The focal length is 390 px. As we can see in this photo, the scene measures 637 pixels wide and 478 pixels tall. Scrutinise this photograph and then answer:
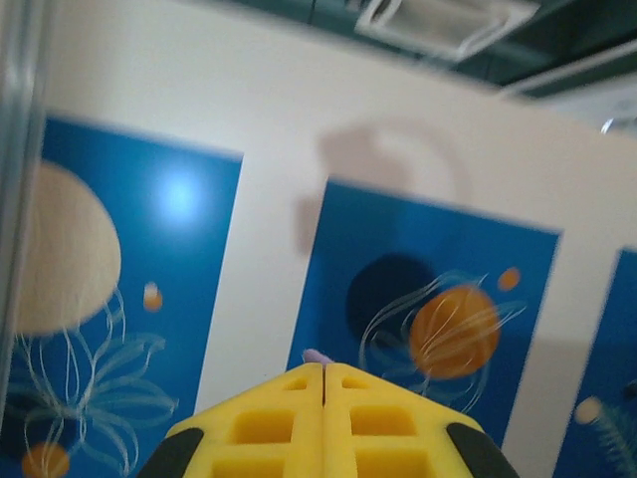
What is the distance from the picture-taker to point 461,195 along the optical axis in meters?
0.610

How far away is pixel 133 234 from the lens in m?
0.532

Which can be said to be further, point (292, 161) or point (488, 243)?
point (488, 243)

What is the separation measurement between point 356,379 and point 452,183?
1.870 ft

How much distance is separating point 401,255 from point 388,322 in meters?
0.108

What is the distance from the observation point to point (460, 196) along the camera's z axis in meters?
0.610

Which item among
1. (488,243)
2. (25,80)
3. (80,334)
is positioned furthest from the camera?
(488,243)

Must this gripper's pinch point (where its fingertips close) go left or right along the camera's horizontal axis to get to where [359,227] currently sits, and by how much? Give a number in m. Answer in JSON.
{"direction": "right", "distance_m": 0.059}

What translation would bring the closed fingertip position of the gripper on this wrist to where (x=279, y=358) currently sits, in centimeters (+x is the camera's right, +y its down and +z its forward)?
(-6.2, 14.7, 50.1)

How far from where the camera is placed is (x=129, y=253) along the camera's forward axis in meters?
0.535

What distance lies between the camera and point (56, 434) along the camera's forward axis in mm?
552

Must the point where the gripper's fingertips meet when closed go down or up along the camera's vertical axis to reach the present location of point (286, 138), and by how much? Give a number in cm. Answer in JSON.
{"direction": "up", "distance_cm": 17.5}

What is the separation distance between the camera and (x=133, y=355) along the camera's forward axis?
0.555 m

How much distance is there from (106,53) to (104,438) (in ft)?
1.752

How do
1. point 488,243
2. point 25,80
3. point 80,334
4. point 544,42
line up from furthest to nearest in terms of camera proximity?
point 544,42, point 488,243, point 80,334, point 25,80

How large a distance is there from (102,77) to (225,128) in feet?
0.542

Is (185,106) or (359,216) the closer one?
(185,106)

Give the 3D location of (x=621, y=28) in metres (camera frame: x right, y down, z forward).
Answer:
(2.005, -1.392, 2.577)

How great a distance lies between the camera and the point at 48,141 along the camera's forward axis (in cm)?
49.7

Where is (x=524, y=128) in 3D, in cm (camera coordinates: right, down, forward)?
(32.3, -17.3, 61.3)

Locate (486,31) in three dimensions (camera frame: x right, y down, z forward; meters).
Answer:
(1.157, -1.433, 2.683)

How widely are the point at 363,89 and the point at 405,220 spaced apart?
20.3cm

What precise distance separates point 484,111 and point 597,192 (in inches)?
10.00

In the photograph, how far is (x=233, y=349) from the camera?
1.904ft

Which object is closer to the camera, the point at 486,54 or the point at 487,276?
the point at 487,276

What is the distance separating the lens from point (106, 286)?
535 mm

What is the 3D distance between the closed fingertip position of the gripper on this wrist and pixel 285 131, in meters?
0.493
